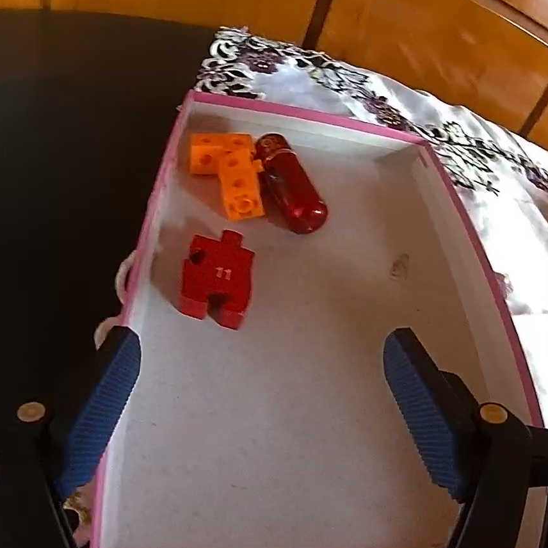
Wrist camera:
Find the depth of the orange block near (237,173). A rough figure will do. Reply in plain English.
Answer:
The orange block near (237,173) has a depth from the camera of 22 cm.
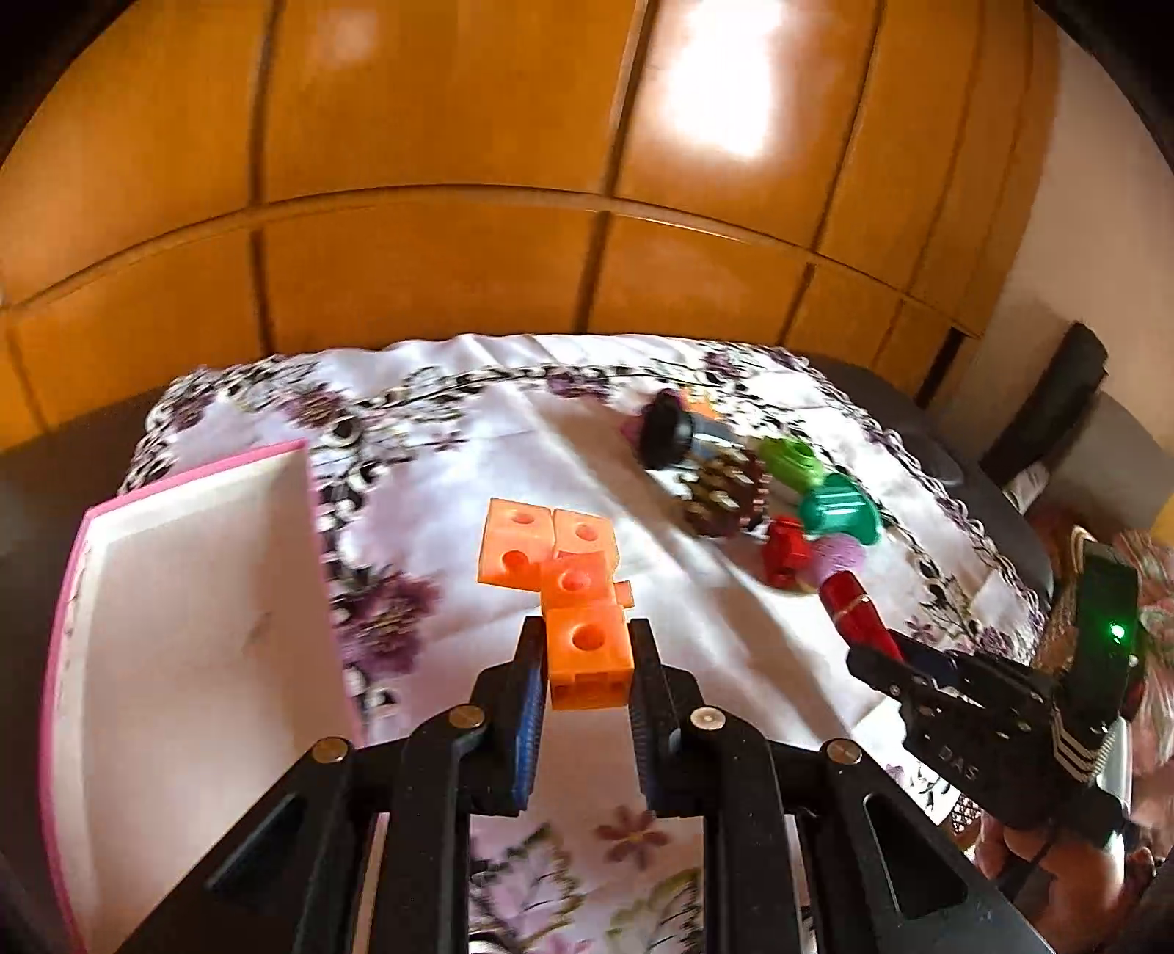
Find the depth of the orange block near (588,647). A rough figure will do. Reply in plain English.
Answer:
The orange block near (588,647) has a depth from the camera of 10 cm.
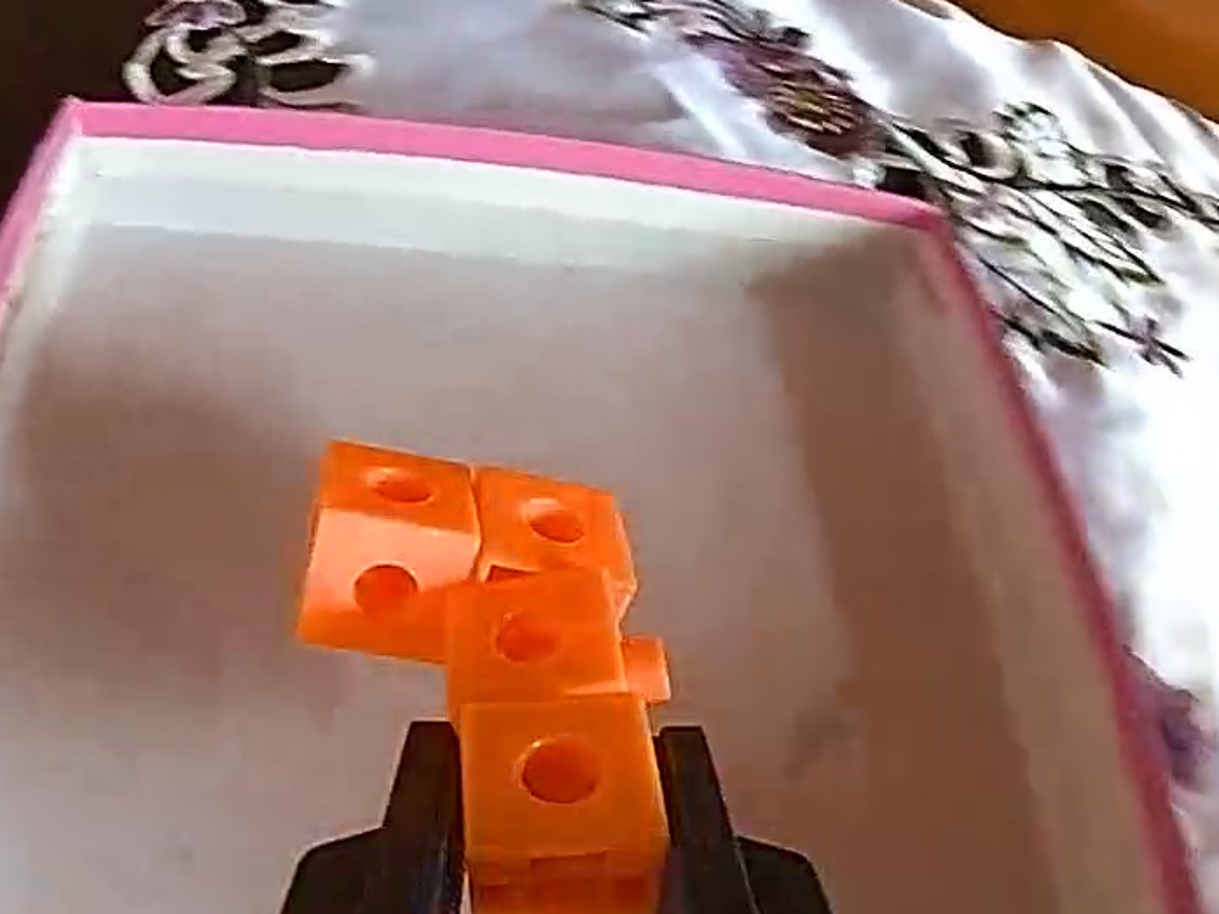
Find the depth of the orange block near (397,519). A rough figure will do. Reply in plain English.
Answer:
The orange block near (397,519) has a depth from the camera of 12 cm.
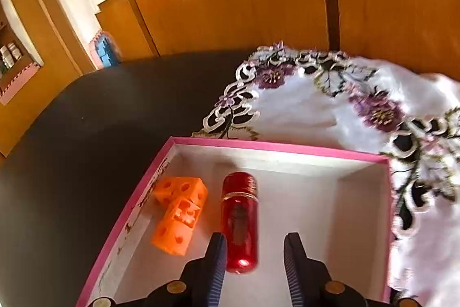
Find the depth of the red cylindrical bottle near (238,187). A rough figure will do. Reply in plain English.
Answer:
The red cylindrical bottle near (238,187) has a depth from the camera of 17 cm.
